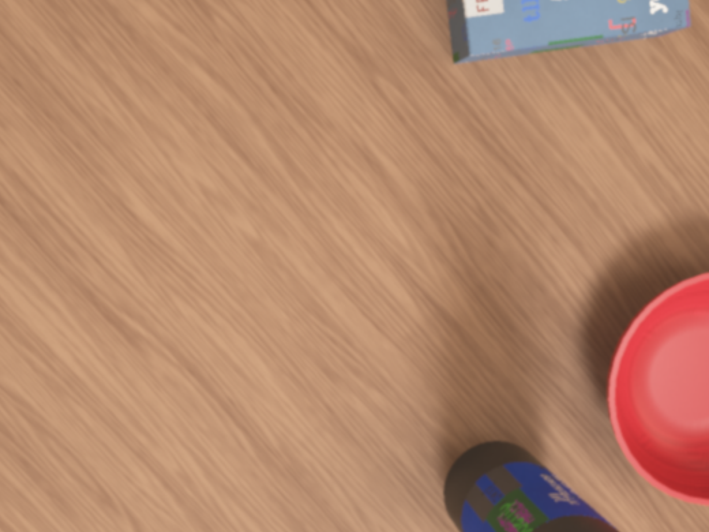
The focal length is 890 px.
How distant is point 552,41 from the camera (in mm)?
464

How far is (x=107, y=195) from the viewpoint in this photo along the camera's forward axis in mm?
471

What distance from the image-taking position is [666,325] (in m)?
0.52

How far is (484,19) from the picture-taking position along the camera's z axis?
458 millimetres

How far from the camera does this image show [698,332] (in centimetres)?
52.2

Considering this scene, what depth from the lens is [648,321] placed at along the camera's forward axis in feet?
1.67

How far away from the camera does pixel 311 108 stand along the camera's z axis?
48.3 centimetres
